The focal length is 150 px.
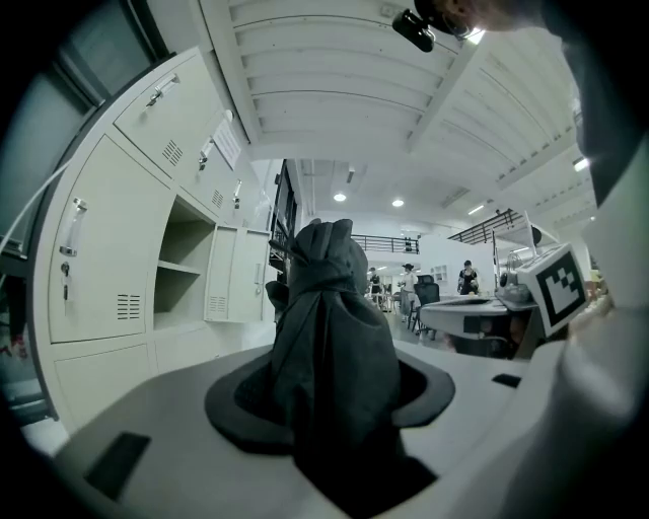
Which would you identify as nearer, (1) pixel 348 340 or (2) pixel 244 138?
(1) pixel 348 340

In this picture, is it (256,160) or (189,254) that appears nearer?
(189,254)

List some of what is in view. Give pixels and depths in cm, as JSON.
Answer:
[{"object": "open locker", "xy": [184, 275], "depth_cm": 54.5}]

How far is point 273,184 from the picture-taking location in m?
2.521

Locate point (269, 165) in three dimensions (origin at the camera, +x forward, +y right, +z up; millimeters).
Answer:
(2220, -939, 1576)

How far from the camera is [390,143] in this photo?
1523 mm

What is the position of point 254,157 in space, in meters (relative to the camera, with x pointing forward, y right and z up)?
(1.612, -0.904, 1.298)

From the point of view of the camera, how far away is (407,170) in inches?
66.02

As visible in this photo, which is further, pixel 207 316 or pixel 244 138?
pixel 244 138

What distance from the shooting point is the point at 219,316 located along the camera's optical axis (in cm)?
54.3

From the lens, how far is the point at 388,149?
1.561 m

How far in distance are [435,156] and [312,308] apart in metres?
2.433

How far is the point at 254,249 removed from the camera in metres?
0.648

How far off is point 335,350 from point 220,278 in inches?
26.39

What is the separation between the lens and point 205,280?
21.60 inches

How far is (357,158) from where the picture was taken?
158.2 centimetres

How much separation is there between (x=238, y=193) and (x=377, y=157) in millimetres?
1654

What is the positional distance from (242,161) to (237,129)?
101.6cm
